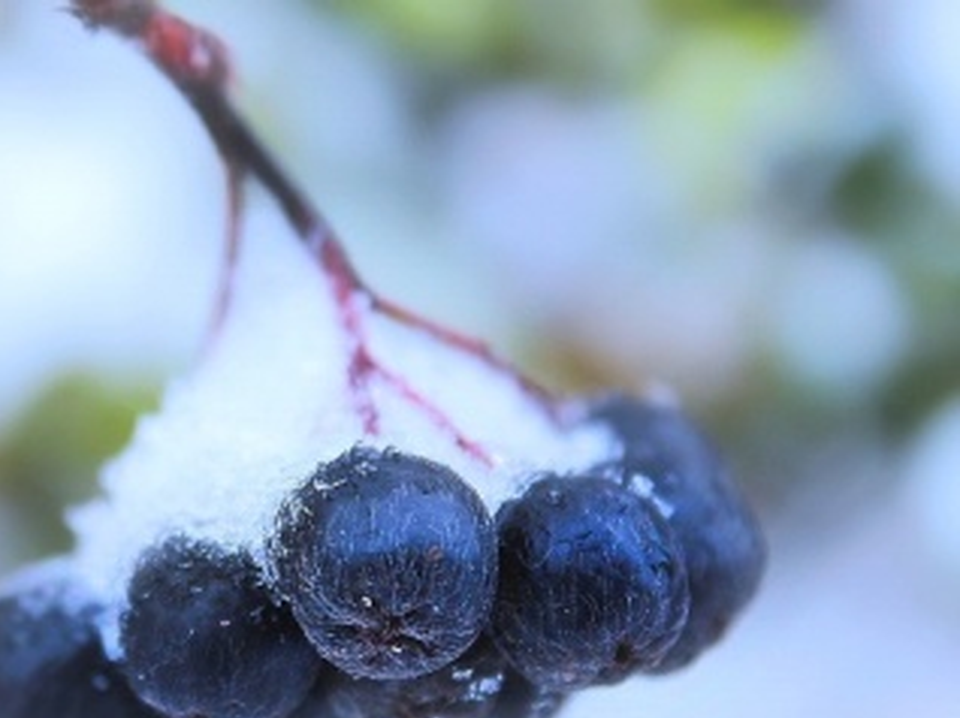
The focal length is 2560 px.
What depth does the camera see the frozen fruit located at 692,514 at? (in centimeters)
11.6cm
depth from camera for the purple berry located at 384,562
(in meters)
0.101m
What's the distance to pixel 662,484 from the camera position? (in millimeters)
116mm
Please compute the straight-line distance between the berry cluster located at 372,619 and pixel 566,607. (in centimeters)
0.9cm
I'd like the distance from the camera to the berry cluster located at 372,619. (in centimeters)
10.1cm
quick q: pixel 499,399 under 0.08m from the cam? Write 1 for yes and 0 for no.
0
